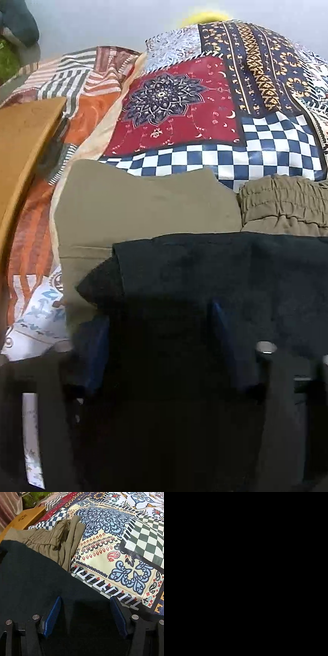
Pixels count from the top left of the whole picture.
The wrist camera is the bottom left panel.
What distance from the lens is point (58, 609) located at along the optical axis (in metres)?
0.098

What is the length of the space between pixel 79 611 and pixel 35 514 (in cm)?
61.2

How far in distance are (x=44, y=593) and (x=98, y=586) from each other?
0.246 ft

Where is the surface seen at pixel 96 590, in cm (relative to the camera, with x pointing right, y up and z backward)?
(2.0, -2.2, -13.2)

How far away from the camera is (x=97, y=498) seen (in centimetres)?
24.4

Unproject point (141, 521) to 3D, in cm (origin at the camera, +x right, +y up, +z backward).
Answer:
(11.2, 10.0, -14.0)

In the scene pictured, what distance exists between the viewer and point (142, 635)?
0.153ft

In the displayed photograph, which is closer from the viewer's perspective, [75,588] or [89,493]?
[75,588]

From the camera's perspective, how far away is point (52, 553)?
13.9 cm

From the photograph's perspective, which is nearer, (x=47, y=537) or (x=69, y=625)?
(x=69, y=625)

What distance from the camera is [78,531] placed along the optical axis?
0.498 feet

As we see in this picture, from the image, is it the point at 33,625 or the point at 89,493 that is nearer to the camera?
the point at 33,625

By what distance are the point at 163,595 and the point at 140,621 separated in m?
0.069

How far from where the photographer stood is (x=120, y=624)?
0.072 metres

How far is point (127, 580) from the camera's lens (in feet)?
0.378

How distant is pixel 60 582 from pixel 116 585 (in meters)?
0.073

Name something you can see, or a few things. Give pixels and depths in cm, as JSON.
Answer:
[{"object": "patchwork quilt", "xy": [150, 536], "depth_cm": 11.6}]

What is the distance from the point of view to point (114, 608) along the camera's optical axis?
94mm
